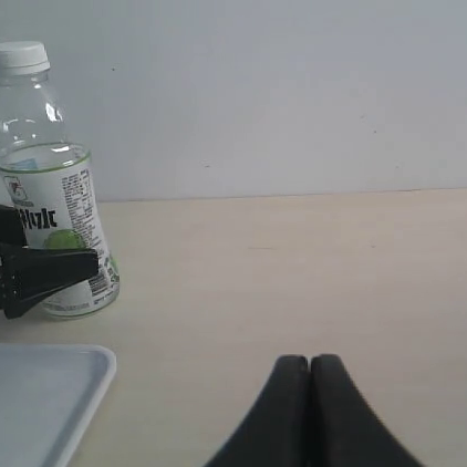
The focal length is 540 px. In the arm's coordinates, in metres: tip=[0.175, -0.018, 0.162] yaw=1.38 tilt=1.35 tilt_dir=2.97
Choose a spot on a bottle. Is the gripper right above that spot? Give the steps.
Bottle: pixel (56, 209)
Going straight down, the gripper lands: below the picture
Offset right in the picture: about -0.192 m
Offset up in the picture: about 0.282 m
Picture right, in the arm's axes = (cos(yaw), sin(yaw)) = (cos(1.38), sin(1.38)) = (0.190, 0.982)
Picture up, in the arm's axes = (-sin(yaw), cos(yaw)) = (-0.982, 0.190)
Move = offset right * picture right + offset up * picture up = -0.192 * (0.190, 0.982) + 0.282 * (-0.982, 0.190) = (-0.313, -0.135) m
New position = tip + move = (0.175, -0.018) + (-0.313, -0.135) = (-0.138, -0.153) m
Length of the move = sqrt((-0.313)^2 + (-0.135)^2) = 0.341 m
Lined up (within 0.02 m)? 0.341 >= 0.02, so no
